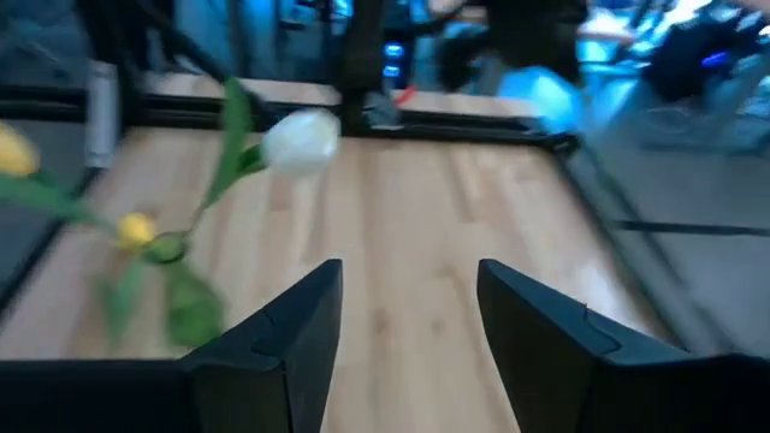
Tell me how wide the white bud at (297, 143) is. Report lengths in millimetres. 38 mm
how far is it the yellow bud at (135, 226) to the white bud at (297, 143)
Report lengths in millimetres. 376 mm
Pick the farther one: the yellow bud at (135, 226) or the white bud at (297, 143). the yellow bud
